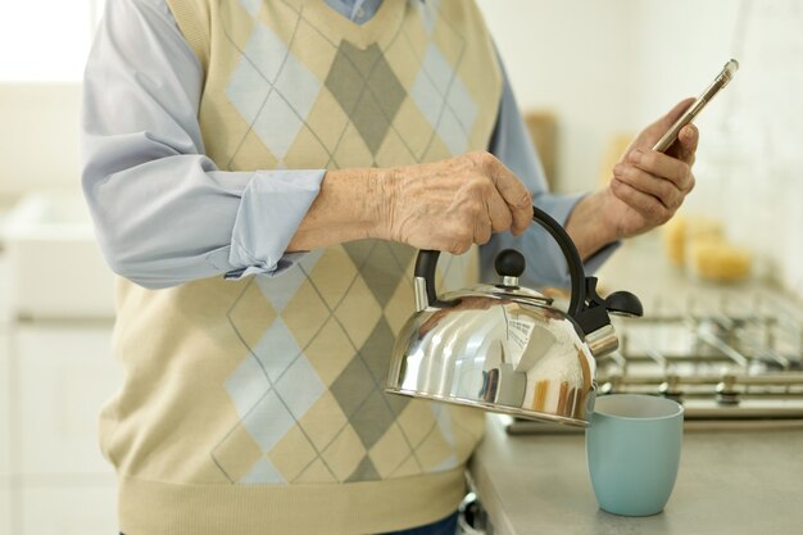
Range to the gas stove?
~2.25 m
Can you tell how far the smartphone is from the camera?
~1.69 m
What is the depth value of pixel (470, 62)?
~1.97 m
I'd like the distance from the camera to the stainless steel kettle.
~1.59 m
